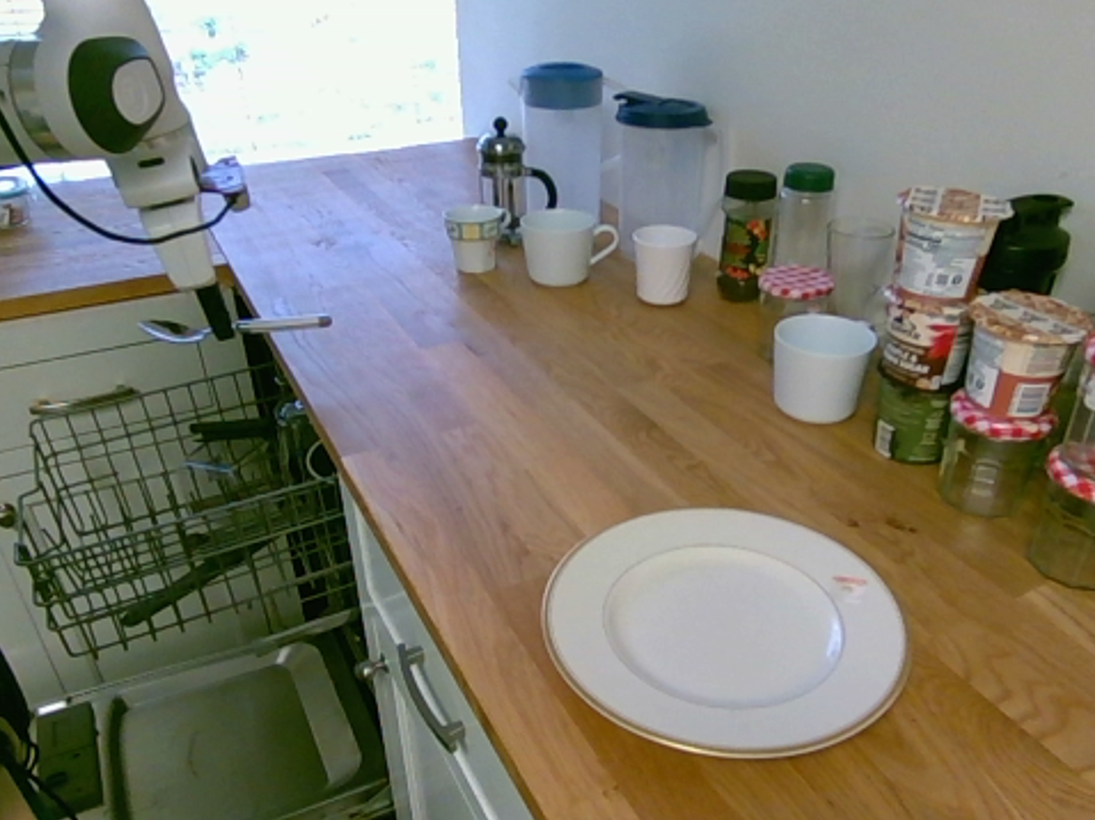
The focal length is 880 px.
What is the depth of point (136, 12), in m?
0.741
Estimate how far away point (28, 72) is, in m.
0.667
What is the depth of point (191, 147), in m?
0.806
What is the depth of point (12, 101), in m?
0.674
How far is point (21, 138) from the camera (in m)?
0.692
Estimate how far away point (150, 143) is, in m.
0.786
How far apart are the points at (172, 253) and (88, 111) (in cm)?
14.1
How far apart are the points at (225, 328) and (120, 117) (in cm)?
27.5
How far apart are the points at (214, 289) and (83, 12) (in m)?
0.273
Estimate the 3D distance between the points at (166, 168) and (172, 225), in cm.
5.0
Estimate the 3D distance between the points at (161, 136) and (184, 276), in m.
0.123
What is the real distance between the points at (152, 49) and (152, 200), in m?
0.127
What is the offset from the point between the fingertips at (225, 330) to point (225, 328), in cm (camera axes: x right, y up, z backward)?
0.5, 0.1, 1.2
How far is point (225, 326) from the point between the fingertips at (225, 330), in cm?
1.5
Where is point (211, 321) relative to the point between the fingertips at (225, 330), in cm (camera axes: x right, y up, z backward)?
-0.5, 0.6, 2.4
